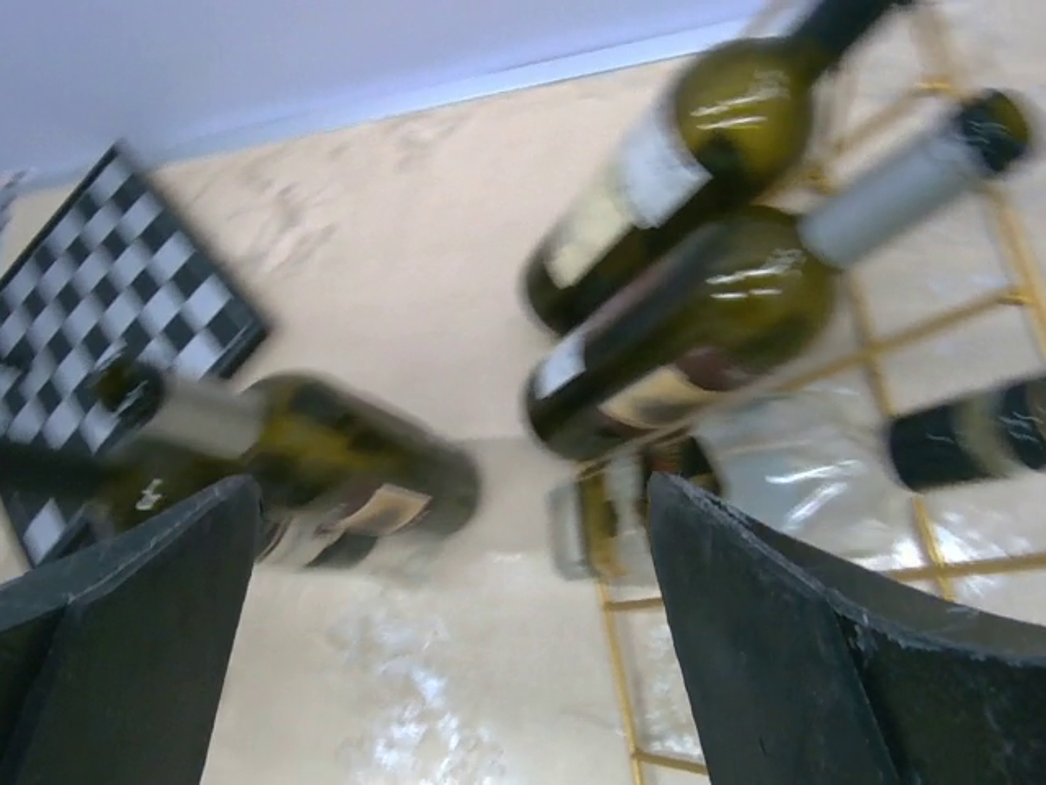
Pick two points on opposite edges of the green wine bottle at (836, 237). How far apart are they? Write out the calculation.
Actual size ≈ 27.7 cm
Edge pixels: (532, 425), (1029, 119)
Size in pixels = √((1029 - 532)² + (425 - 119)²) = 584 px
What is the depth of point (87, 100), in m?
0.69
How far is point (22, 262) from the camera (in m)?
0.74
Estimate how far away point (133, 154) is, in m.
0.75
